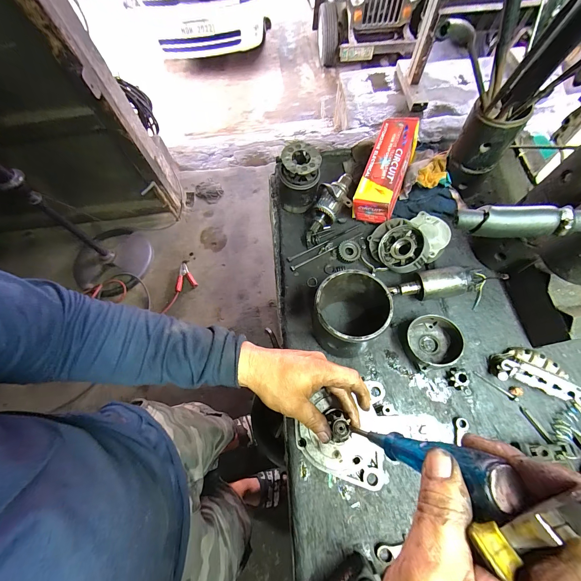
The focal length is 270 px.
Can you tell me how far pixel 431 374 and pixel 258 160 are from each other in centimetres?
203.8

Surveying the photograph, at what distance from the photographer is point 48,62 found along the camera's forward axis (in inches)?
35.11

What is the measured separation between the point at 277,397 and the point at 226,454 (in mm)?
975

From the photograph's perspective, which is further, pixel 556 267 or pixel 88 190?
pixel 88 190

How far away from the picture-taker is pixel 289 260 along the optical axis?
0.539m

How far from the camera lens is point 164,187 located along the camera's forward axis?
1.426 metres

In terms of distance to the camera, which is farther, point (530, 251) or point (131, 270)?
point (131, 270)

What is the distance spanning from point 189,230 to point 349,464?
1.508 m

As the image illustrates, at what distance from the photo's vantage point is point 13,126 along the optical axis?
1.030 m

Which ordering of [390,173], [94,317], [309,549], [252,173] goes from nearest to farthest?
[94,317] < [309,549] < [390,173] < [252,173]

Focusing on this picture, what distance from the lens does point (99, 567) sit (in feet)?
0.675

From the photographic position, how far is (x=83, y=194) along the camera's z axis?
1.371 metres

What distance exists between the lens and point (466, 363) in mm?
442

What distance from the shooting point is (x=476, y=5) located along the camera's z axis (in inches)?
72.04

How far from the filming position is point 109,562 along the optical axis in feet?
0.696

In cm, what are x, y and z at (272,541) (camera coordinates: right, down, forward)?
(-6.9, 93.1, 101.2)

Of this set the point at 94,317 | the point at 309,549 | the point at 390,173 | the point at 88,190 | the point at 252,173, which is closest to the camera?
the point at 94,317

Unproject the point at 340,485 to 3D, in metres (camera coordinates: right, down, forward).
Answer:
(0.072, 0.284, 0.397)

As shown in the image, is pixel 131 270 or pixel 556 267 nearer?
pixel 556 267

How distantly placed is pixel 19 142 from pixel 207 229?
0.803 m

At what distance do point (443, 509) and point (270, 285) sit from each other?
4.238 ft

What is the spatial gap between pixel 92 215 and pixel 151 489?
1.639 m

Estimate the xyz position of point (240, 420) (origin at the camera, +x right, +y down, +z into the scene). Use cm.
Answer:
(-20.8, 53.8, 113.2)
